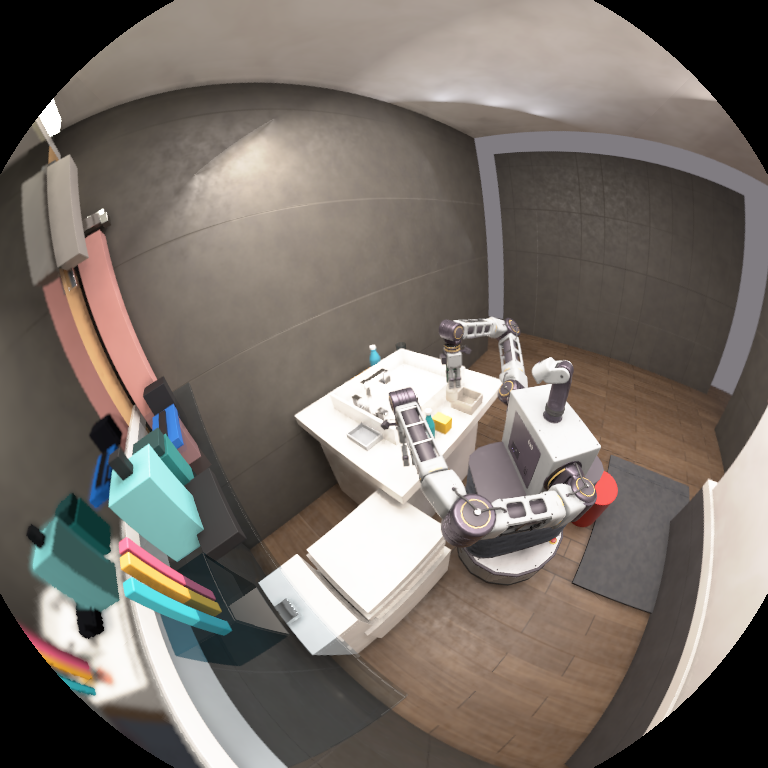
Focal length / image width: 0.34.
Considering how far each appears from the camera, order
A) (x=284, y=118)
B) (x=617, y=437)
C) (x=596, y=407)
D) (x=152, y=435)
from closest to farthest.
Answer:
(x=152, y=435) → (x=284, y=118) → (x=617, y=437) → (x=596, y=407)

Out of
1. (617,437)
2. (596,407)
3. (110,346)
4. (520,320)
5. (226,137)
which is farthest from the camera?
(520,320)

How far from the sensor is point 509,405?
888 mm

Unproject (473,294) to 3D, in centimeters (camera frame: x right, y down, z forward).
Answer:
(93.1, -93.1, 252.8)

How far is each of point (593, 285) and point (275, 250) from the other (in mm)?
3436

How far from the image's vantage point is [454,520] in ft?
1.550

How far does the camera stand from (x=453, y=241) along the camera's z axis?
202.7 centimetres

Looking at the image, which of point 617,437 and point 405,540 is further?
point 617,437

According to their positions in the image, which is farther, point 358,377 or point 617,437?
point 617,437

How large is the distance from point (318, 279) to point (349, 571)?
135.0 centimetres

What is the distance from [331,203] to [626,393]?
3238 millimetres

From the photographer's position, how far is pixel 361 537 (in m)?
0.909

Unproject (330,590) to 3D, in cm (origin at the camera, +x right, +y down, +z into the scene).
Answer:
(-19.7, 76.2, 75.0)

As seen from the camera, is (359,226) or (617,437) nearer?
(359,226)

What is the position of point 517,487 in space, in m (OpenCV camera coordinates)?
(0.471, 0.365, 0.799)

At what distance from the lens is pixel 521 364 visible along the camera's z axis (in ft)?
3.384

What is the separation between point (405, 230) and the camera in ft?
5.258

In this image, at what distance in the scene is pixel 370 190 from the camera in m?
1.296

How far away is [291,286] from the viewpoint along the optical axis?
1.191 meters

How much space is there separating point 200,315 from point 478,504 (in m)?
1.205

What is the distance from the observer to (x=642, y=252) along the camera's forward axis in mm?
1688

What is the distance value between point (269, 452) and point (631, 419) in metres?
3.059

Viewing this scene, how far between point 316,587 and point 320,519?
3.054 ft
